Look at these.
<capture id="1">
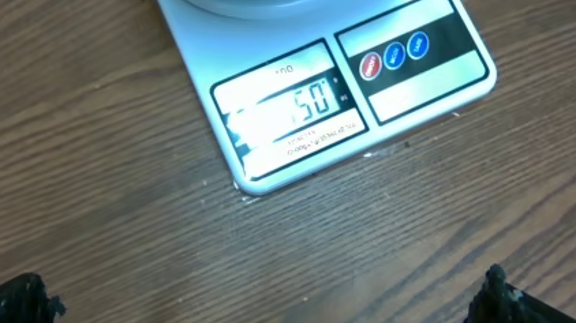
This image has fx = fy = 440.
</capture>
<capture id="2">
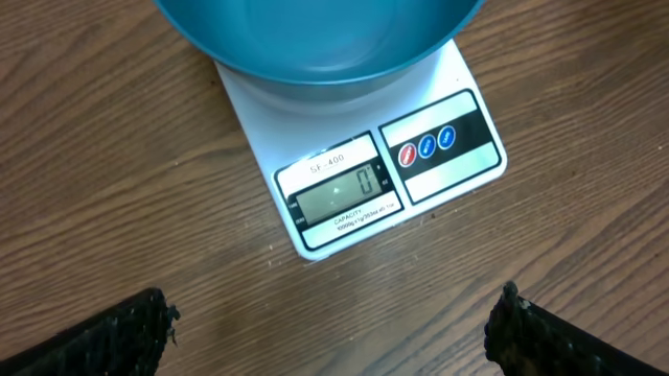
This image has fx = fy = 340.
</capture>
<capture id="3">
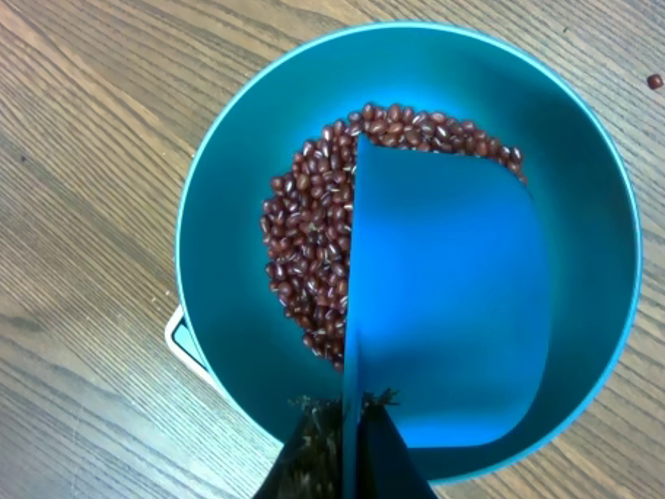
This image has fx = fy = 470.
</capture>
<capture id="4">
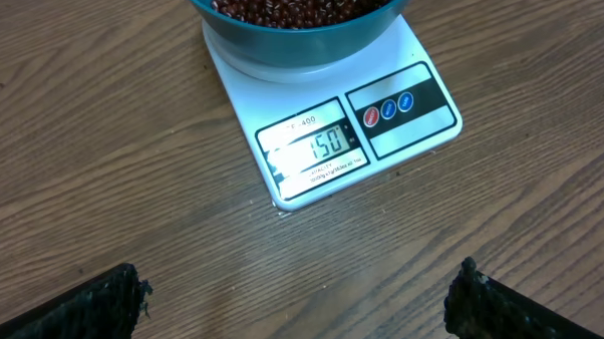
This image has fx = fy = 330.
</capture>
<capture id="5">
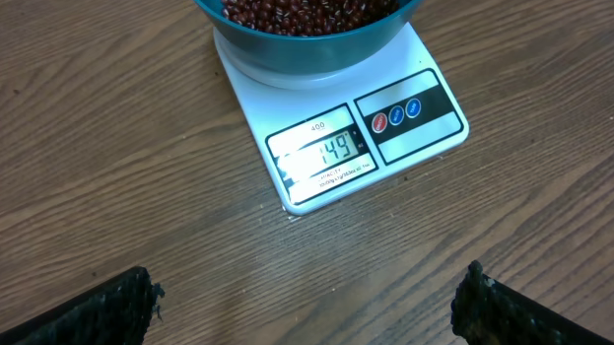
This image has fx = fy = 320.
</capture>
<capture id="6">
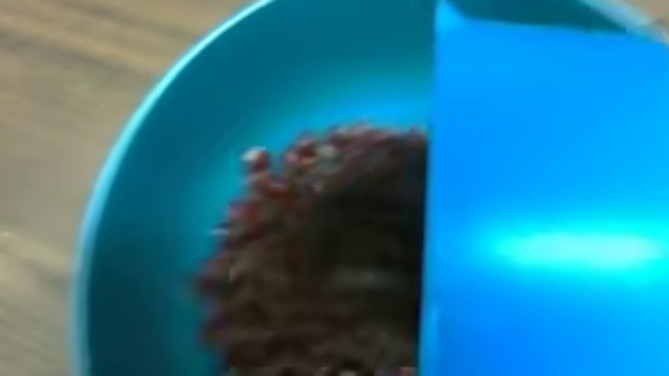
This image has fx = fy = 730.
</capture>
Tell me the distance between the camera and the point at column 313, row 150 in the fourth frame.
Somewhere near 23.4 centimetres.

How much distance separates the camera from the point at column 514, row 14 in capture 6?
19.0 centimetres or so.

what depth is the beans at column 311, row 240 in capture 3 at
Depth: 21.9 centimetres.

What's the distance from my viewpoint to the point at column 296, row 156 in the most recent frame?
Estimated at 21.6 centimetres.

